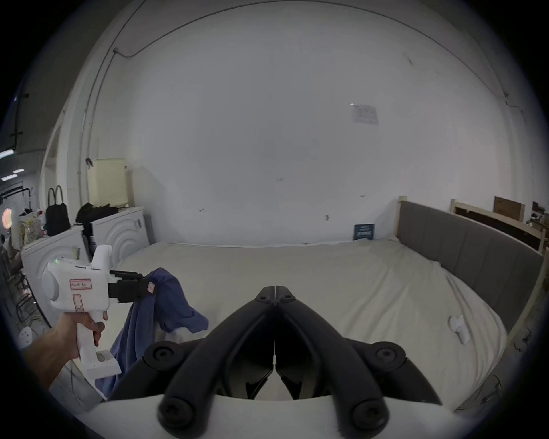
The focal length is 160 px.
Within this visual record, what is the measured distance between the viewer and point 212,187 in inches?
46.71

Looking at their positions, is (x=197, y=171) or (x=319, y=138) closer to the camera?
(x=319, y=138)

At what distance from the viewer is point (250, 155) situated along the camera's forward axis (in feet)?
3.622

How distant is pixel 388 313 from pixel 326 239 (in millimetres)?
802

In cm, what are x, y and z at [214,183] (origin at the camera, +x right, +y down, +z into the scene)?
(-46.0, -27.9, 117.7)

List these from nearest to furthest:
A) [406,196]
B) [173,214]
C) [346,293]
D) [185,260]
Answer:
1. [346,293]
2. [185,260]
3. [406,196]
4. [173,214]

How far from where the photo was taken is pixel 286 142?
3.486 feet

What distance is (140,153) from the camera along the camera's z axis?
3.864ft

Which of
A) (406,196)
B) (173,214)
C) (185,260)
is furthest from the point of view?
(173,214)

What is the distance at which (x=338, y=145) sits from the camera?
103.1 cm

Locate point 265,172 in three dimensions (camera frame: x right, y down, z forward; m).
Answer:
(-0.068, -0.335, 1.127)

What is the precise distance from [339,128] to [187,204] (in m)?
1.334

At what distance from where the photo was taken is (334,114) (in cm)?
97.3

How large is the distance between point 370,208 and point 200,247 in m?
1.331

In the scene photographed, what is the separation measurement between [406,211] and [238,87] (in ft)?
5.177

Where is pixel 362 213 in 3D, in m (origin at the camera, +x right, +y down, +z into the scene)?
(0.668, -0.046, 1.128)

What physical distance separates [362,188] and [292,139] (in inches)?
24.54

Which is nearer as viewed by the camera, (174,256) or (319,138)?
(174,256)

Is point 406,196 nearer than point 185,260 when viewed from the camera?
No

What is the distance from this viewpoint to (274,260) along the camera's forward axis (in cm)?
91.1

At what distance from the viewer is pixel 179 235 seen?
4.331 feet

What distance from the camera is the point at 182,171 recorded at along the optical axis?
1178 millimetres

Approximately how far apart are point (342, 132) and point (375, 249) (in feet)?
2.770
